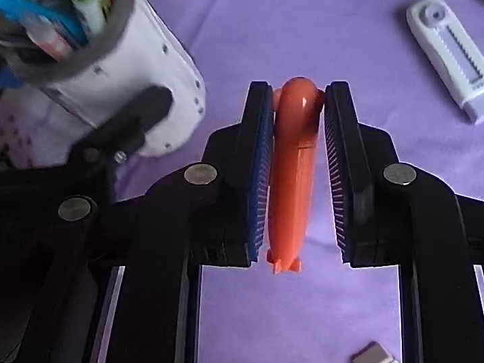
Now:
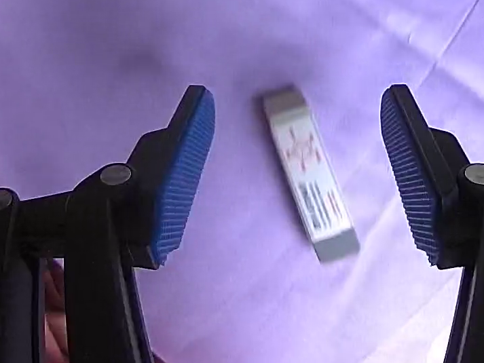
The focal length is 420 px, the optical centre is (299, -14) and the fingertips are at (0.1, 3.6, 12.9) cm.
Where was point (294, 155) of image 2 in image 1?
out of view
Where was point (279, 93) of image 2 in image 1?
[364, 351]
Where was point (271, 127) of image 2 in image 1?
out of view
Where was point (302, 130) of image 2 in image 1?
out of view
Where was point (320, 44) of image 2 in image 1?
[381, 303]
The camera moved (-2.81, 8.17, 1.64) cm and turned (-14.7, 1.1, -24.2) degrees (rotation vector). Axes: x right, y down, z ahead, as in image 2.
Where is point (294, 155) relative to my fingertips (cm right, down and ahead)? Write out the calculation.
Match in image 1: out of view, so can't triangulate
Depth: about 13.6 cm
Right of the camera: about -0.2 cm
Down from the camera: about 5.8 cm
Offset = (right, down, depth) - fingertips = (-0.2, 5.8, 13.6) - (0.1, 3.6, 12.9) = (-0.3, 2.2, 0.7) cm
Would the fingertips close on that exact spot? no
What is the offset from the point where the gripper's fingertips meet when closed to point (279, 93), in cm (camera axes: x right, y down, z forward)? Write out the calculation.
Match in image 1: (364, 351)
Lens distortion: too large to triangulate
Depth: about 15.3 cm
Right of the camera = (x - centre x) * depth / focal length = (279 - 299) * 15.3 / 420 = -0.7 cm
Down from the camera = (y - centre y) * depth / focal length = (93 - (-14)) * 15.3 / 420 = 3.9 cm
Offset = (right, down, depth) - fingertips = (-0.7, 3.9, 15.3) - (0.1, 3.6, 12.9) = (-0.8, 0.3, 2.4) cm
Would the fingertips close on that exact spot? no
